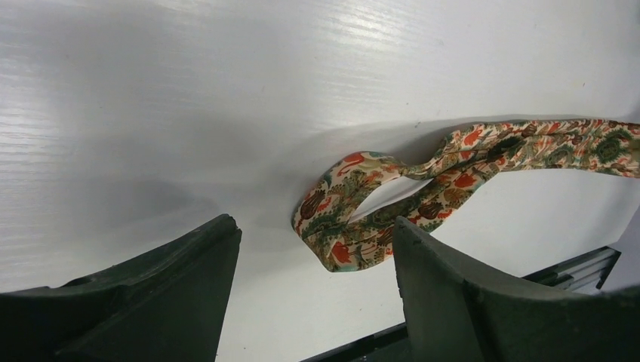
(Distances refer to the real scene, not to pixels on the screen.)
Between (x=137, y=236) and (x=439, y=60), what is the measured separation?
19.5cm

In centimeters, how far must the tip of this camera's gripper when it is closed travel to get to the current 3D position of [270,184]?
4.0

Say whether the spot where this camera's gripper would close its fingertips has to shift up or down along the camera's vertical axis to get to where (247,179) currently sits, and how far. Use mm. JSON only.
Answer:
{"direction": "up", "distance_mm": 19}

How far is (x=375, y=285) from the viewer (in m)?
0.268

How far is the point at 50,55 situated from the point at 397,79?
0.524 feet

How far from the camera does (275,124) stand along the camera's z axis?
0.164 m

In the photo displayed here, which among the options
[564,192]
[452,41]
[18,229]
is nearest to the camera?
[18,229]

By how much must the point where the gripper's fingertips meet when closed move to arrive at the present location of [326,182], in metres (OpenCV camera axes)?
(0.006, -0.018, 0.041)

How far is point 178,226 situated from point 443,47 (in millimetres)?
183

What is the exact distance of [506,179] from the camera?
307 mm

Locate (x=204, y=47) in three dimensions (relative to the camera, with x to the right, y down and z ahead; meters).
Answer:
(-0.049, -0.056, 0.134)

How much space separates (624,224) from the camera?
0.606 meters

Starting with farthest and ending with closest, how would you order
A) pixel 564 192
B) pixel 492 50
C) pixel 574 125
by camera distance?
pixel 564 192, pixel 574 125, pixel 492 50

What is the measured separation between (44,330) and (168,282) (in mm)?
33

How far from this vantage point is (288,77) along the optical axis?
0.158 metres

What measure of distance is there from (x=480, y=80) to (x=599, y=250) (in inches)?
22.96

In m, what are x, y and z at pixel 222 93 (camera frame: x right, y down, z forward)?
(-0.045, -0.041, 0.145)

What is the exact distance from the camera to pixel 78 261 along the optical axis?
14.3cm

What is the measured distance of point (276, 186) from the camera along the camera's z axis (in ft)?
0.590

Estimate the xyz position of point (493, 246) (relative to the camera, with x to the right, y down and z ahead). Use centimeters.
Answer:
(18.3, 6.6, 35.3)

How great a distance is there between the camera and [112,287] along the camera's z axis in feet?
0.221

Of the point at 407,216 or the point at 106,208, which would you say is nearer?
the point at 106,208

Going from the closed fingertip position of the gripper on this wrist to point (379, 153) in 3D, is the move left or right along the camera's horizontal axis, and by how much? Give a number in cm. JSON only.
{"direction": "right", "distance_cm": 3.9}

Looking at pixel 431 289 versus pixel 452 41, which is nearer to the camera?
pixel 431 289

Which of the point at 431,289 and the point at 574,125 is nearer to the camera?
the point at 431,289

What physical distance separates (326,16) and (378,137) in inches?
3.05

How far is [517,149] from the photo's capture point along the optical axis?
267mm
